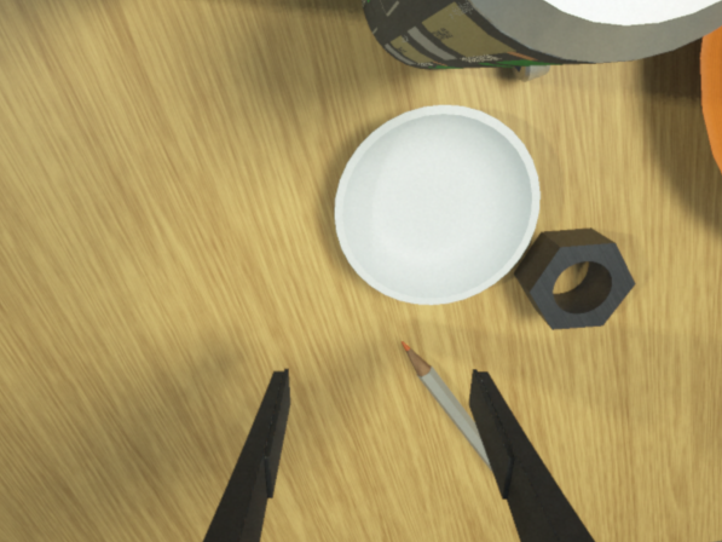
- estimated depth of the nut at (589, 292): 0.21 m
- camera-to-bowl at (437, 205) distance: 0.20 m
- camera depth of the pencil at (448, 402): 0.23 m
- Euclidean the bowl at (437, 205)–the nut at (589, 292): 0.08 m
- spatial distance the pencil at (448, 402) to the surface at (671, 269): 0.12 m
